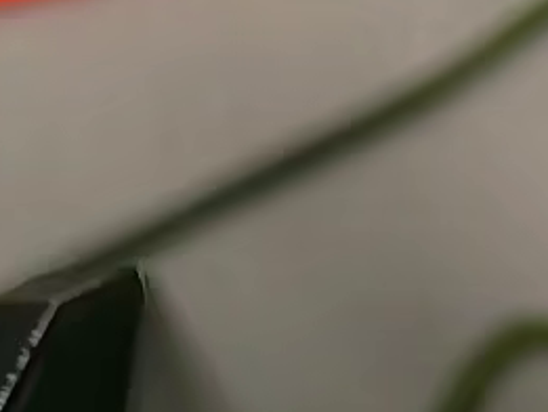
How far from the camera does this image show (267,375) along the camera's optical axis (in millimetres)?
102

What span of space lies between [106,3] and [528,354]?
7.5cm

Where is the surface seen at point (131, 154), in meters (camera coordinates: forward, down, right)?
(0.112, -0.007, -0.019)

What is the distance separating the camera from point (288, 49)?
0.120 meters

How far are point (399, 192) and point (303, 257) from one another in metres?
0.016

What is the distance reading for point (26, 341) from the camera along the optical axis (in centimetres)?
7.0

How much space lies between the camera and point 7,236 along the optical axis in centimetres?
10.6

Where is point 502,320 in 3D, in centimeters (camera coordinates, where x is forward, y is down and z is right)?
(10.5, 1.5, 3.0)

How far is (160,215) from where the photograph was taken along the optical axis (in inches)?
4.31

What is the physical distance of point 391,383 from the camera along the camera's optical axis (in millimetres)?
102

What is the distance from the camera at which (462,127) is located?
11.6 cm

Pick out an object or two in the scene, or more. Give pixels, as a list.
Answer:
- wire (475, 64)

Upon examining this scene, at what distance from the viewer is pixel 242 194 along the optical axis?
0.365 feet
